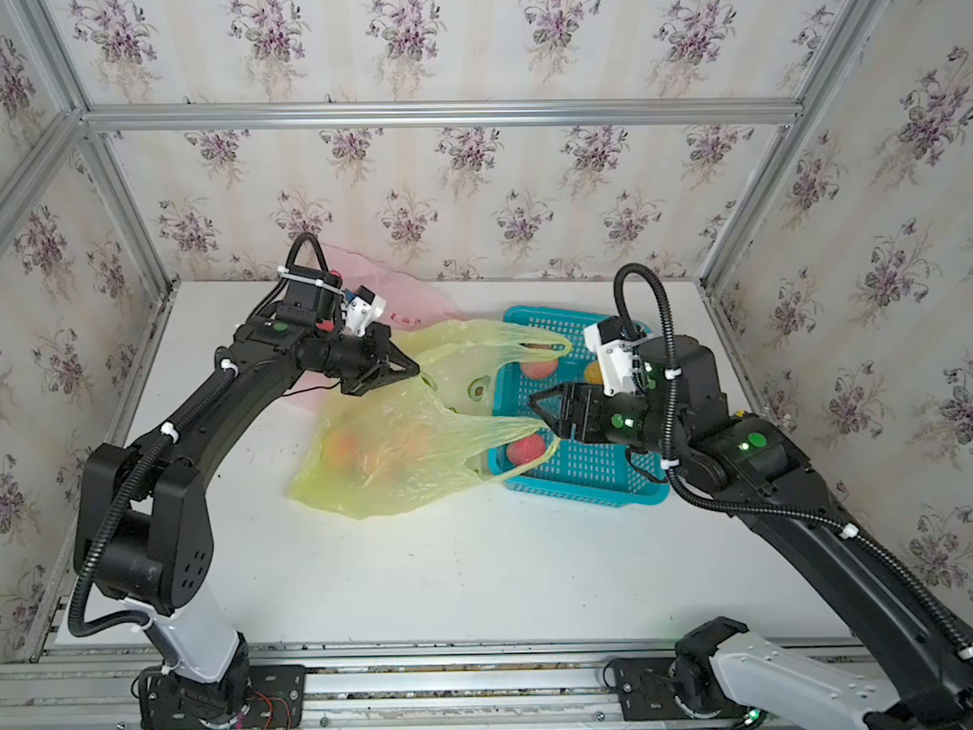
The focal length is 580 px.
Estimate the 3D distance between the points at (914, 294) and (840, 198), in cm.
21.2
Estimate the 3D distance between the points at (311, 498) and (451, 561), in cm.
23.5
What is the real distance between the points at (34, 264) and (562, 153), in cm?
88.6
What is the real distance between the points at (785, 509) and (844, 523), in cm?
4.1
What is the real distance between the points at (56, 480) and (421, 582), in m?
0.595
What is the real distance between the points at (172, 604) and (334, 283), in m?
0.382
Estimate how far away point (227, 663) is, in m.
0.630
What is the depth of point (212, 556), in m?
0.516
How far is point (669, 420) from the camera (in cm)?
54.1
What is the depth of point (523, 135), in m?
1.032
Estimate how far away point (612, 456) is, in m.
0.971
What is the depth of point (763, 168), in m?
1.053
